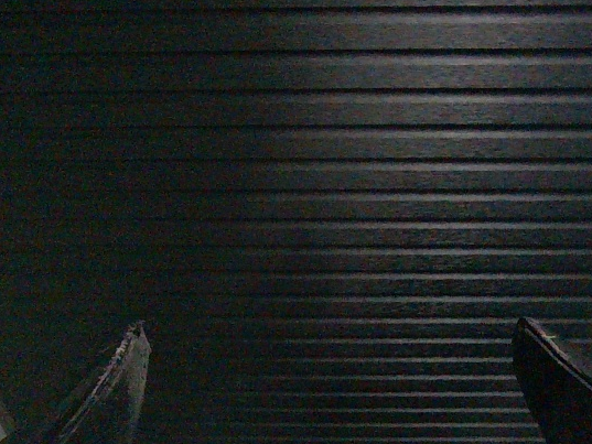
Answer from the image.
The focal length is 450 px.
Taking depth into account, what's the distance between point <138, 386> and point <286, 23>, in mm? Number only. 219
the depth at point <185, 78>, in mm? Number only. 266
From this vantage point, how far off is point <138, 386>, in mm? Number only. 91
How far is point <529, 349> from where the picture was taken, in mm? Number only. 91
